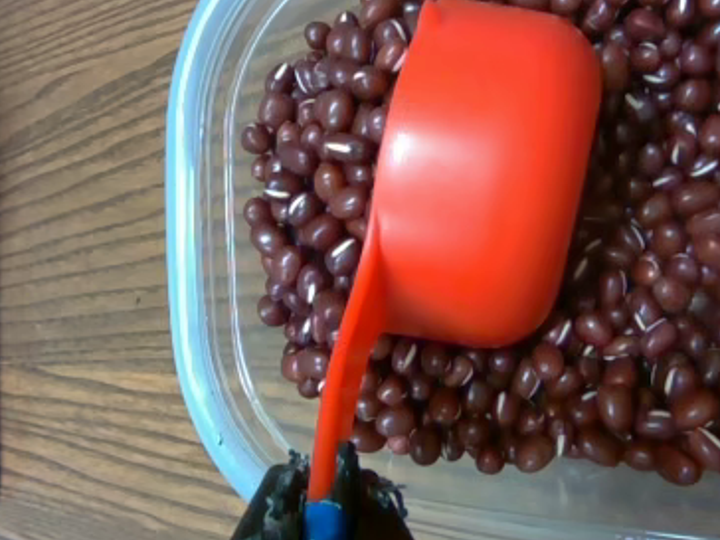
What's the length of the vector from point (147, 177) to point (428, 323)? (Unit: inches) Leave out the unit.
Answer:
6.2
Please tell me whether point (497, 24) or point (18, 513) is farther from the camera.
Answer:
point (18, 513)
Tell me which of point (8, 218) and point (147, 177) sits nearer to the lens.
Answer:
point (147, 177)
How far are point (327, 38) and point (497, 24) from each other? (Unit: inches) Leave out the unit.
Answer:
1.5
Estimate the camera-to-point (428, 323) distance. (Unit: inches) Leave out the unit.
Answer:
4.4
